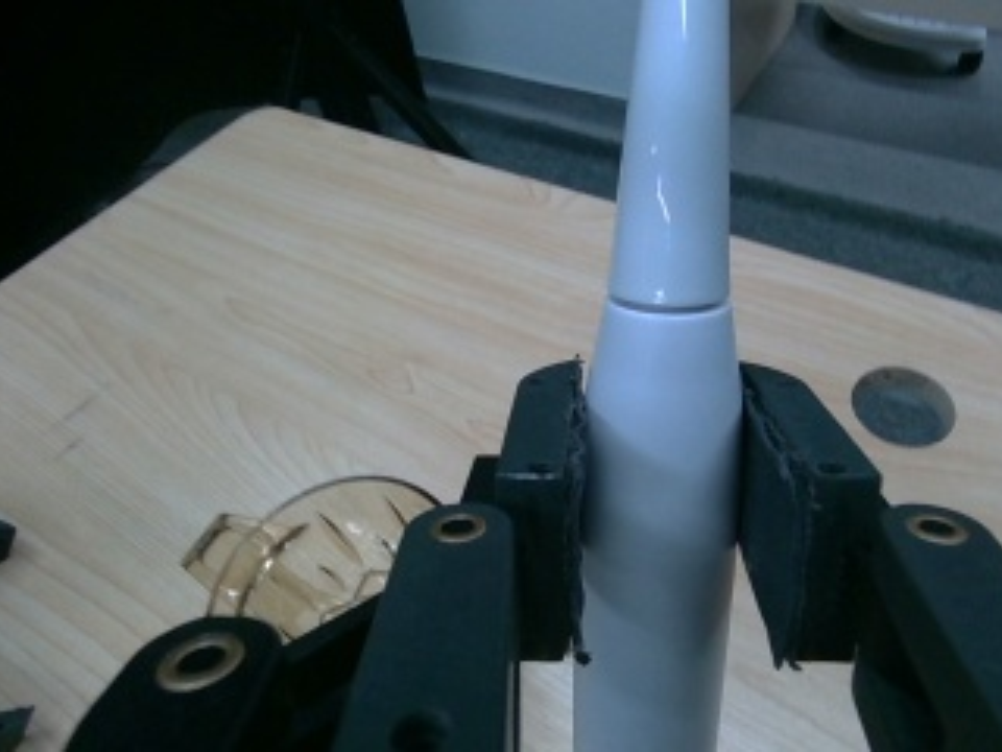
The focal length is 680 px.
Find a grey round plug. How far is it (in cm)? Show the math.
Location: (903, 405)
Endpoints: (853, 407), (953, 407)
Size in the image = 953 - 853 = 100 px
Real size ~ 4.9 cm
Depth = focal length * real size / size in the image = 680 * 4.9 / 100 = 33.3 cm
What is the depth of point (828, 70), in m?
1.584
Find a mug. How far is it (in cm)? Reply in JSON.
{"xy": [302, 553], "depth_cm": 22.3}
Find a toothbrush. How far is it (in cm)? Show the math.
Location: (662, 393)
Endpoints: (590, 373), (737, 379)
Size in the image = sqrt((737 - 590)**2 + (379 - 373)**2) = 147 px
Real size ~ 2.0 cm
Depth = focal length * real size / size in the image = 680 * 2.0 / 147 = 9.3 cm
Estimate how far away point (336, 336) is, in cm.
39.5
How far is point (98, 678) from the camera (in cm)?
28.5
